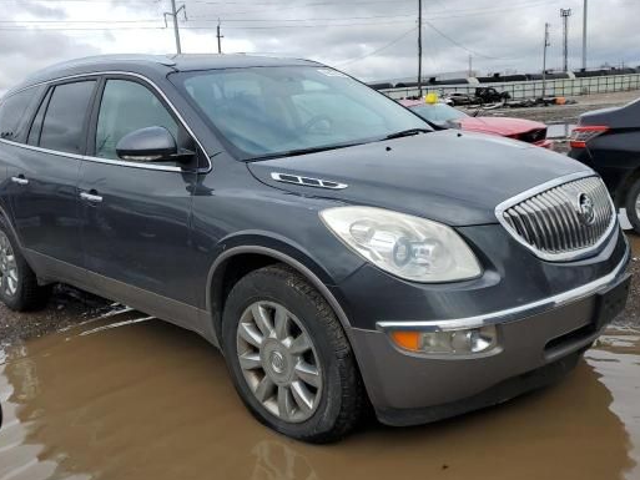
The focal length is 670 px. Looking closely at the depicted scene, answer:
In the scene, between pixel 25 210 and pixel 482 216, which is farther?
pixel 25 210

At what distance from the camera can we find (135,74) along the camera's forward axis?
385cm

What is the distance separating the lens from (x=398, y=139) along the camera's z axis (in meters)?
3.72

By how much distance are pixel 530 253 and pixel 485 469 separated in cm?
89

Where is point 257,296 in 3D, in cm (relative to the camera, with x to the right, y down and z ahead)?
(-28, 25, 295)

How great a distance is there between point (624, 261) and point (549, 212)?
0.58 metres

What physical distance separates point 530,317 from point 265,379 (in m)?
1.21

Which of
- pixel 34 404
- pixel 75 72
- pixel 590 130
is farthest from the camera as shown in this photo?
pixel 590 130

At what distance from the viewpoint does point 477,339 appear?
8.30 feet

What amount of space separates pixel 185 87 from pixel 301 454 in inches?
78.6

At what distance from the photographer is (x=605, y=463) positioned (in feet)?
8.85

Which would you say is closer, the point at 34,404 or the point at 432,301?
the point at 432,301

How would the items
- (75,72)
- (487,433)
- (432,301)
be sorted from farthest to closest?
(75,72)
(487,433)
(432,301)

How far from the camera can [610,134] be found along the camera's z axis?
21.4 feet

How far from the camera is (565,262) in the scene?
2.76 metres

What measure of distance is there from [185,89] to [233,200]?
87 cm

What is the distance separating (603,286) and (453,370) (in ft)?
2.62

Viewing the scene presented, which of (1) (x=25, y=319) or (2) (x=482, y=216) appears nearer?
(2) (x=482, y=216)

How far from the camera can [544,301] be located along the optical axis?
103 inches

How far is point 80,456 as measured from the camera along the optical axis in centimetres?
309

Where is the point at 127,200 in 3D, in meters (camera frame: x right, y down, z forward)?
(-1.06, -0.22, 3.66)

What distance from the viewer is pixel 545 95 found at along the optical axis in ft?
168

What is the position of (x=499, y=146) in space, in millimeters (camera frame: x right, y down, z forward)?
(910, -474, 3426)
